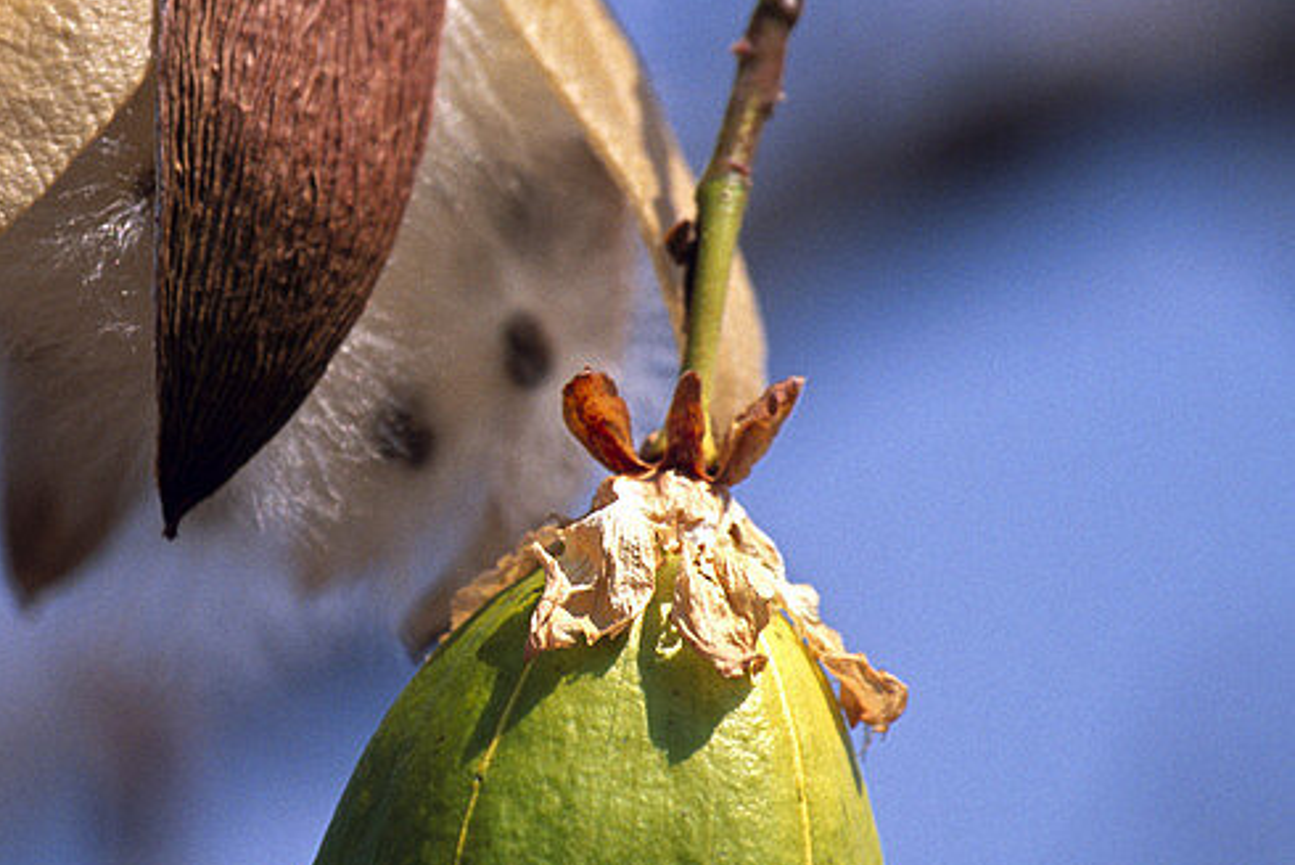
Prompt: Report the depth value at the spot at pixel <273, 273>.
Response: I'd say 30.9cm.

